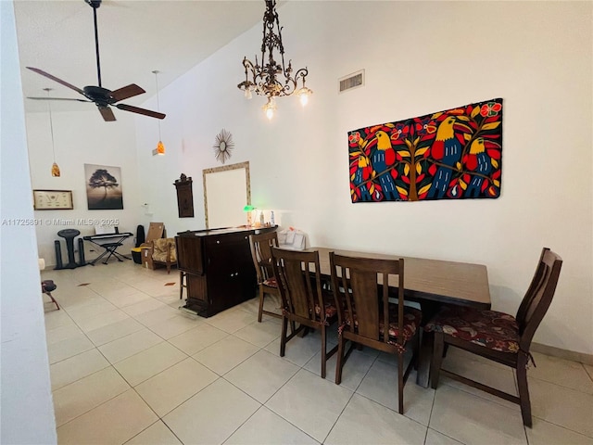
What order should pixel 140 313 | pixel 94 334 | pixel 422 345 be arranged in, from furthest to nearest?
pixel 140 313
pixel 94 334
pixel 422 345

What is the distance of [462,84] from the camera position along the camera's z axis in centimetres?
229

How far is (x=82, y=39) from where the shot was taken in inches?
145

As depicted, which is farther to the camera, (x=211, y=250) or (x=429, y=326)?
(x=211, y=250)

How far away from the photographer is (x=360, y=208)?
118 inches

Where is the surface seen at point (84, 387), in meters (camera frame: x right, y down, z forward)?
(-1.67, 1.30, 1.86)

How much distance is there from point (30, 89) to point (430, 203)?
7385 millimetres

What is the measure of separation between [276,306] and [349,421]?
1.88 m

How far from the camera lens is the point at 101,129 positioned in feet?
20.9

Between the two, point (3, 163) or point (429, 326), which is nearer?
point (3, 163)

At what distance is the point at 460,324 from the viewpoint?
1673 mm

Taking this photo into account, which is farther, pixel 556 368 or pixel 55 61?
pixel 55 61

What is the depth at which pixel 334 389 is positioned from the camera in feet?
5.82

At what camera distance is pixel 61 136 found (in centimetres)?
577

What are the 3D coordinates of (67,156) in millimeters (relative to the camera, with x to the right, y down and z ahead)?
(-5699, -1646, 5859)

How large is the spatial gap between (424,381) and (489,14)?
3.19 meters

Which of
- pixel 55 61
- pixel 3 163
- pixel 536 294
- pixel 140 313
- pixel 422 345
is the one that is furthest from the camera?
pixel 55 61

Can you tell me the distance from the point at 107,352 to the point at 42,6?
4324 millimetres

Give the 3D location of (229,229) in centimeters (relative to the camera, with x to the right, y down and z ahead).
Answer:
(-107, 11, 376)

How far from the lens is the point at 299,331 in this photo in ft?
7.97

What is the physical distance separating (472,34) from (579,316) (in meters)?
2.66

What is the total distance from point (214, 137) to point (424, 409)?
197 inches

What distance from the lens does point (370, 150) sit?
112 inches
